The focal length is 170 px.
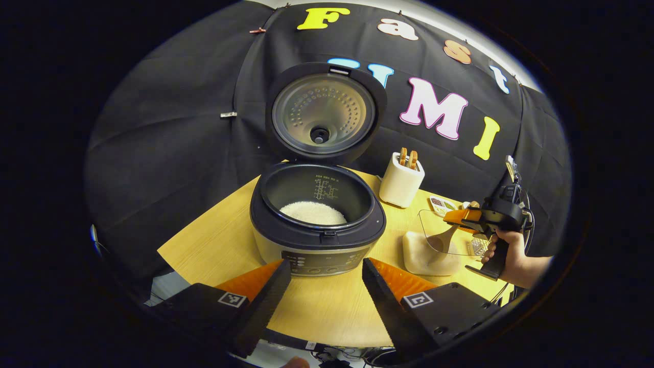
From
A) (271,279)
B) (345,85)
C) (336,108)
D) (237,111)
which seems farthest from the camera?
(237,111)

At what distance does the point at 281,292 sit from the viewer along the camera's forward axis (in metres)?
0.107

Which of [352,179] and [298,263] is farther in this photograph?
[352,179]

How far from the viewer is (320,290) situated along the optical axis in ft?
0.822

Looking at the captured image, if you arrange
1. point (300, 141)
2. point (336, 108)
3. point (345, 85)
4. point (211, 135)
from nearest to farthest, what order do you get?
point (345, 85)
point (336, 108)
point (300, 141)
point (211, 135)

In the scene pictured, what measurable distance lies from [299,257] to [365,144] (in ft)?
0.956

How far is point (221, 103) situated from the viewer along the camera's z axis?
62.6 centimetres

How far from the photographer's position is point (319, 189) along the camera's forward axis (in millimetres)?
409

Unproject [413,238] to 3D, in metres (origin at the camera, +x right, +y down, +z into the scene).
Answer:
(0.225, 0.152, 0.364)

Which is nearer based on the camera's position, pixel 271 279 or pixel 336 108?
pixel 271 279

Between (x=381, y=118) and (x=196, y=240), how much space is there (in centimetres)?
51.5

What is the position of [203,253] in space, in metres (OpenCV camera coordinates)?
(-0.270, 0.164, 0.251)

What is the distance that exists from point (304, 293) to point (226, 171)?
0.894 meters

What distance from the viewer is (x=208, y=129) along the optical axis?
619 millimetres

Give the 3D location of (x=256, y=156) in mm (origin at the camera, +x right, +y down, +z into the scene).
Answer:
(-420, -209, 894)

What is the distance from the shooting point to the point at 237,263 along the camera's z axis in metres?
0.264

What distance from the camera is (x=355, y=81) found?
0.227 meters

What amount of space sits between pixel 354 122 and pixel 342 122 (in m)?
0.026

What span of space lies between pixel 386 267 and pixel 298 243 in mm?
112

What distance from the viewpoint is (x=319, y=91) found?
25.6 centimetres

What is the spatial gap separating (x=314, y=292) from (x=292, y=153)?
1.090 feet

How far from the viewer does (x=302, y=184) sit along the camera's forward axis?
390 millimetres
